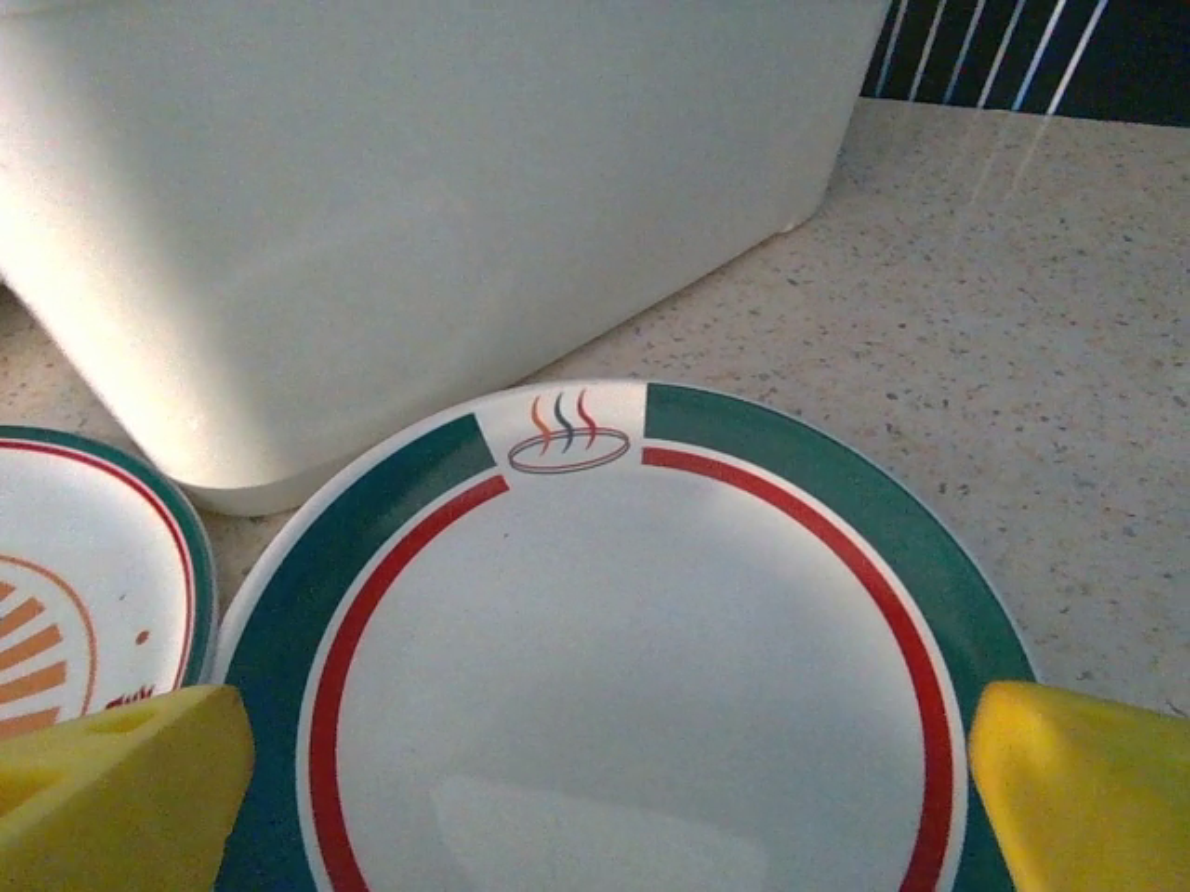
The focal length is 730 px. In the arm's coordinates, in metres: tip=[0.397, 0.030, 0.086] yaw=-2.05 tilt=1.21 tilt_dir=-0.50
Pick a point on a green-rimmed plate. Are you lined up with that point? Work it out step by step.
Green-rimmed plate: pixel (621, 636)
Where the gripper would land if lowered straight down: (593, 869)
Gap right in the picture ≈ 0.006 m
Gap up in the picture ≈ 0.051 m
Picture right, in the arm's axes = (cos(yaw), sin(yaw)) = (cos(-2.05), sin(-2.05)) = (-0.461, -0.887)
Picture up, in the arm's axes = (-sin(yaw), cos(yaw)) = (0.887, -0.461)
Move = gap right · picture right + gap up · picture up = 0.006 · (-0.461, -0.887) + 0.051 · (0.887, -0.461) = (0.042, -0.029) m
Goal = tip + move = (0.397, 0.030) + (0.042, -0.029) = (0.439, 0.001) m
Length of the move = √(0.042² + (-0.029)²) = 0.051 m
Lined up (within 0.02 m)? 0.051 ≥ 0.02, so no
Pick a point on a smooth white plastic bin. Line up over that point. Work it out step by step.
Smooth white plastic bin: pixel (300, 223)
Where the gripper would land if lowered straight down: (593, 869)
Gap right in the picture ≈ -0.062 m
Gap up in the picture ≈ 0.096 m
Picture right, in the arm's axes = (cos(yaw), sin(yaw)) = (cos(-2.05), sin(-2.05)) = (-0.461, -0.887)
Picture up, in the arm's axes = (-sin(yaw), cos(yaw)) = (0.887, -0.461)
Move = gap right · picture right + gap up · picture up = -0.062 · (-0.461, -0.887) + 0.096 · (0.887, -0.461) = (0.114, 0.011) m
Goal = tip + move = (0.397, 0.030) + (0.114, 0.011) = (0.511, 0.041) m
Length of the move = √(0.114² + 0.011²) = 0.115 m
Lined up before moving (within 0.02 m)? 0.115 ≥ 0.02, so no
